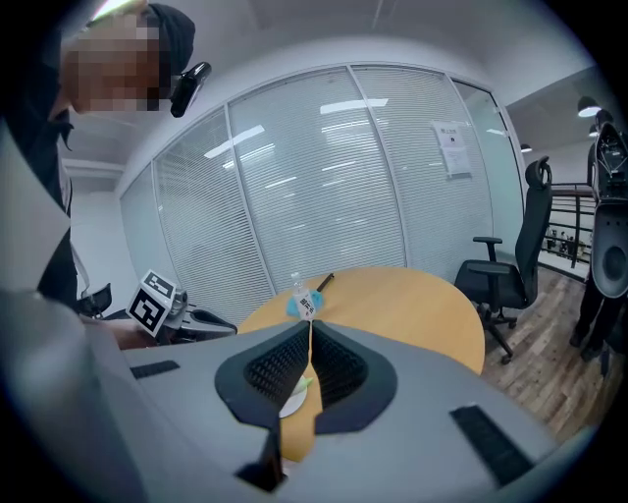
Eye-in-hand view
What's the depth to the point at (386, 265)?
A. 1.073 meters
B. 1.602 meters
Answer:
A
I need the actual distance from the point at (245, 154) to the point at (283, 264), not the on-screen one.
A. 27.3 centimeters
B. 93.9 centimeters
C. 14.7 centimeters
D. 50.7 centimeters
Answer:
B
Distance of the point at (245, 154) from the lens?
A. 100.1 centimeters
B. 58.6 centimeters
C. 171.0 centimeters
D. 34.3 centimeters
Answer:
A
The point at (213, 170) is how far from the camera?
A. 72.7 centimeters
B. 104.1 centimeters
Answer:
B
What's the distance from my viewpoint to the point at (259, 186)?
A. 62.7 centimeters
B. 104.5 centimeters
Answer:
B
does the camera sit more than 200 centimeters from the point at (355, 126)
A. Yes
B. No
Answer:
B
